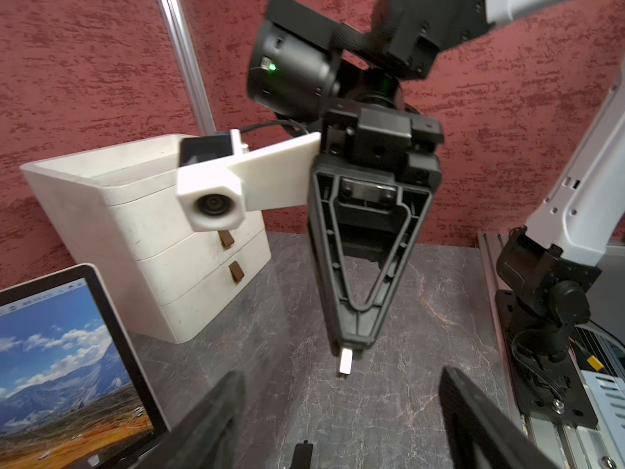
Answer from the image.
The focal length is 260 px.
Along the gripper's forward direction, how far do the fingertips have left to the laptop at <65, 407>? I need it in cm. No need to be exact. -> 10 centimetres
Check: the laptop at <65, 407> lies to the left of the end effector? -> yes
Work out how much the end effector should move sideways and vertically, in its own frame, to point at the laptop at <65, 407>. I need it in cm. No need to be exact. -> 27 centimetres left, 17 centimetres down
